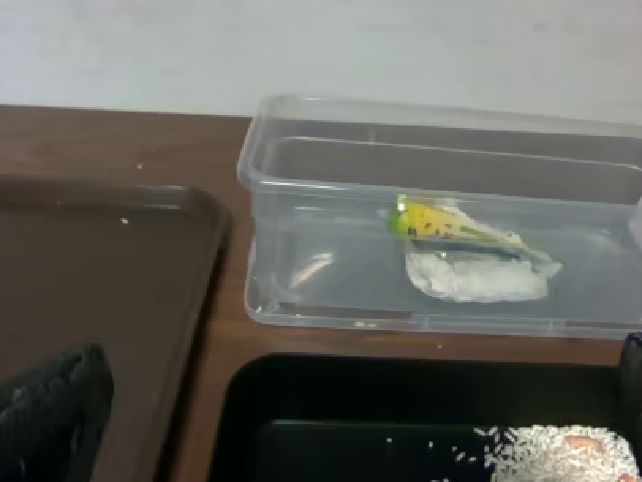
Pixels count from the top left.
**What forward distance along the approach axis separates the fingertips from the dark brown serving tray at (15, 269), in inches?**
8.8

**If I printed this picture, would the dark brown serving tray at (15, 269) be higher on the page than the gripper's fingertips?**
yes

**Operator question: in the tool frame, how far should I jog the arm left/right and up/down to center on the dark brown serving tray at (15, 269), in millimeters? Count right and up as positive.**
(-233, -120)

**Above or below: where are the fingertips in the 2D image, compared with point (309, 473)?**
above

